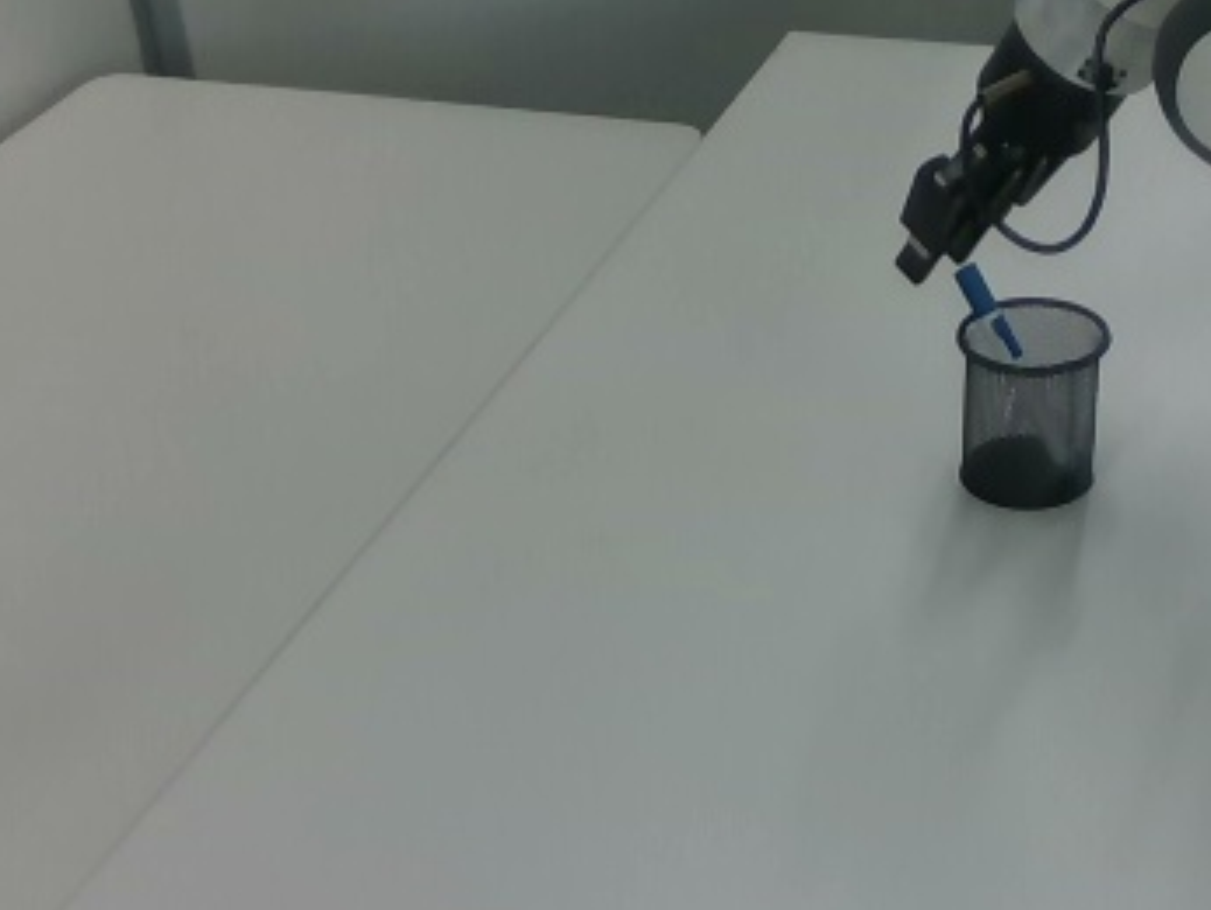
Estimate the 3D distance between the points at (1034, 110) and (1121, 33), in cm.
7.2
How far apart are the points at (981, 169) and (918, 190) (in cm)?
3.7
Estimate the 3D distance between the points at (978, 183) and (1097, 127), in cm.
7.4
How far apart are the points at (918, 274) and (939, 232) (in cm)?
5.9
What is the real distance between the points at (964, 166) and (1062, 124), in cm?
5.9
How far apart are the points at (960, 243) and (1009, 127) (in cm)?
13.6
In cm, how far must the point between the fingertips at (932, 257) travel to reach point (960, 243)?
2.0
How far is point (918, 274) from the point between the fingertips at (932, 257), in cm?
2.7
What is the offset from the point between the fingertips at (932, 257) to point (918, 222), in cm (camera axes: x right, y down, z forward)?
-1.7, -0.9, -6.8
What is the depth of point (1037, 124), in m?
1.162
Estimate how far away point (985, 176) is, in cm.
120.0
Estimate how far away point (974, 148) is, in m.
1.192
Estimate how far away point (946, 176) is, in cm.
118.3
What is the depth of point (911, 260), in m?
1.270
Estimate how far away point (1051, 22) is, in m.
1.117
